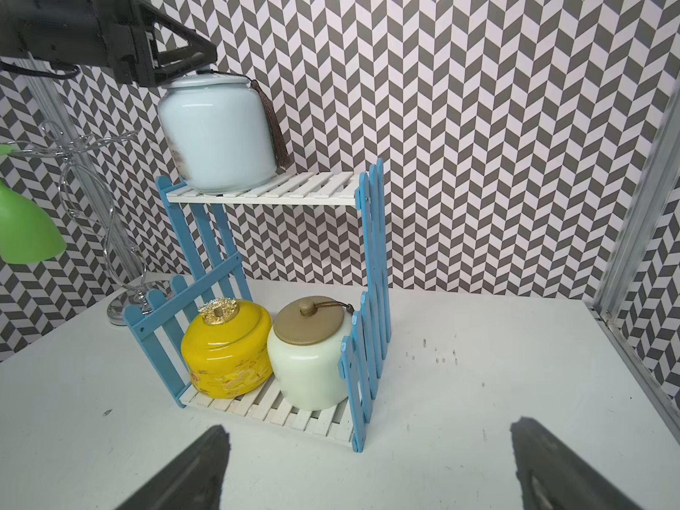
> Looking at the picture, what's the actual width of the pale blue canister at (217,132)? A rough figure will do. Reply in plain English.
The width of the pale blue canister at (217,132) is 0.13 metres.
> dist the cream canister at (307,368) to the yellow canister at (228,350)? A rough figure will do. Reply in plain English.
The straight-line distance between the cream canister at (307,368) and the yellow canister at (228,350) is 0.12 metres.
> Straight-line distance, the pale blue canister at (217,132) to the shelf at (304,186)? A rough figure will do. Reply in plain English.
The direct distance between the pale blue canister at (217,132) and the shelf at (304,186) works out to 0.11 metres.
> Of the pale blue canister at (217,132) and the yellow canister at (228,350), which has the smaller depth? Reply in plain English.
Of the pale blue canister at (217,132) and the yellow canister at (228,350), the camera is closer to the pale blue canister.
